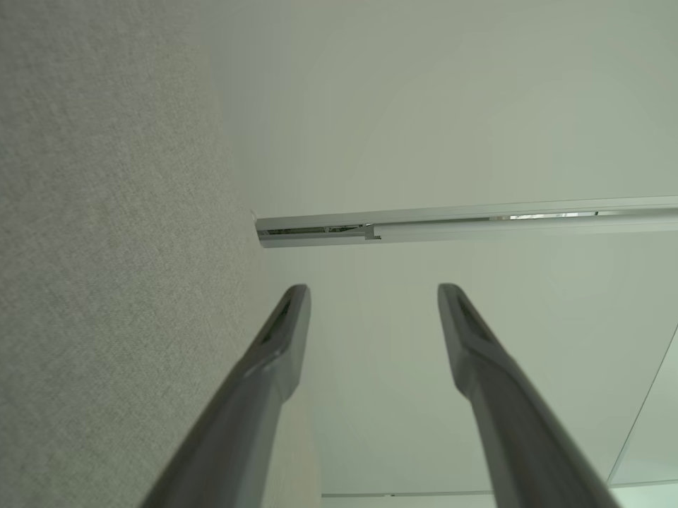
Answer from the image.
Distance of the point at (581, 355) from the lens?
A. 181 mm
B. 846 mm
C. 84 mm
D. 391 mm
B
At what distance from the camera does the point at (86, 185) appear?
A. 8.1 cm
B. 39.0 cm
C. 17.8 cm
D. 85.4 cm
C
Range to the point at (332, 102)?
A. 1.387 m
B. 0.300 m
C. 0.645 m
C
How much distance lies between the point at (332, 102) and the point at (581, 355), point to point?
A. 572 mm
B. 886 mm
B
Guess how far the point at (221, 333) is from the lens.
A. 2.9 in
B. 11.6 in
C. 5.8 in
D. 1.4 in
B
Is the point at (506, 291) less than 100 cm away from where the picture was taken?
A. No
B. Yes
B
